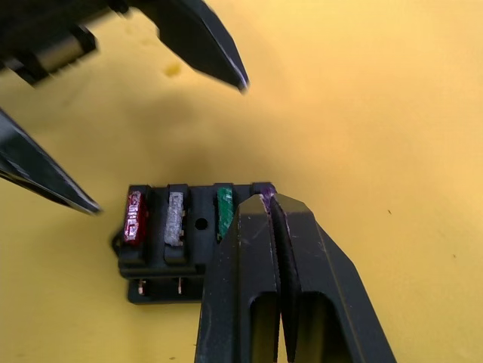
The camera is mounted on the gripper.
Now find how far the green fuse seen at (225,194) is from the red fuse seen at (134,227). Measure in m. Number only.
0.039
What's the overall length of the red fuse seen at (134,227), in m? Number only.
0.023
